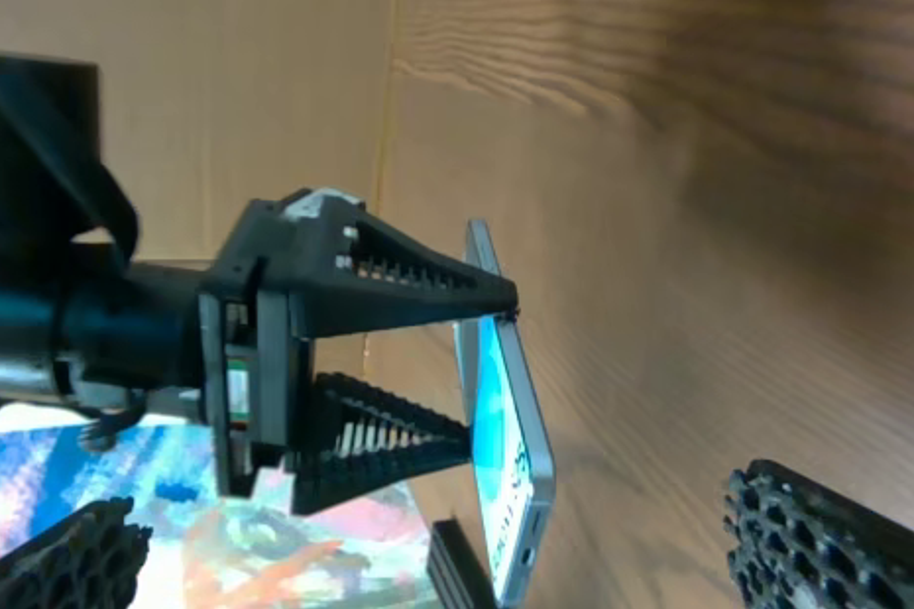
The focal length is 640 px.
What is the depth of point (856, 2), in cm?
22.4
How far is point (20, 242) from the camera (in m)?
0.209
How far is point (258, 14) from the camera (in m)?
0.721
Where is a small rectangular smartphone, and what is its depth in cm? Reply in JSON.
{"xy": [514, 458], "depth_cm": 18.7}
